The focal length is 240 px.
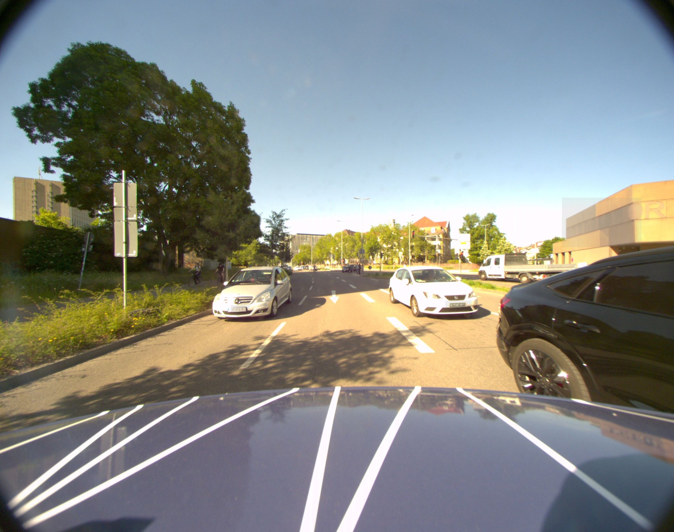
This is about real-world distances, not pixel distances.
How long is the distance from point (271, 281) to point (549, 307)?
8.06 meters

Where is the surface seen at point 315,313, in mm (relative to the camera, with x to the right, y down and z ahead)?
(-812, 1602, 8399)

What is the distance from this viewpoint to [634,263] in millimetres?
21527

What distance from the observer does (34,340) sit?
416 cm

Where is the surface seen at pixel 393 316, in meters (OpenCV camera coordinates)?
(1.77, 1.54, 7.63)

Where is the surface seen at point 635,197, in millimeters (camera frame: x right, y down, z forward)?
(23833, -5673, 18956)

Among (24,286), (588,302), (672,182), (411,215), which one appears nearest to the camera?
(588,302)

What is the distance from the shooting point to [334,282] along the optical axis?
22.6 metres

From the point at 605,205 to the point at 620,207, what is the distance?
282 centimetres

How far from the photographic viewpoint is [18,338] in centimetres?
424

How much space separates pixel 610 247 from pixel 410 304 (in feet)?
91.7

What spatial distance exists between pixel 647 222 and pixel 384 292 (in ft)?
75.0

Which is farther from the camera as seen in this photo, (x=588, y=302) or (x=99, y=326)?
(x=99, y=326)

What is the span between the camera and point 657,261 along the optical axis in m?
20.8

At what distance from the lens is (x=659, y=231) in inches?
723

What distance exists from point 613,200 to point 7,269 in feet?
157

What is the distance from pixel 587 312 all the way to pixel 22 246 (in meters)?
32.0

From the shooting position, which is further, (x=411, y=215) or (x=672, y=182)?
(x=411, y=215)

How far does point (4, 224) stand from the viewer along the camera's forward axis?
17.3m

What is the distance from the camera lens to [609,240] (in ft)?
72.5

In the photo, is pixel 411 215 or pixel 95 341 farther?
pixel 411 215

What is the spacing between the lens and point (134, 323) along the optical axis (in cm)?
605

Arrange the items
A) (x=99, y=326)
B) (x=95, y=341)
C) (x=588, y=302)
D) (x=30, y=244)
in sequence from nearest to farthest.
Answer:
(x=588, y=302), (x=95, y=341), (x=99, y=326), (x=30, y=244)
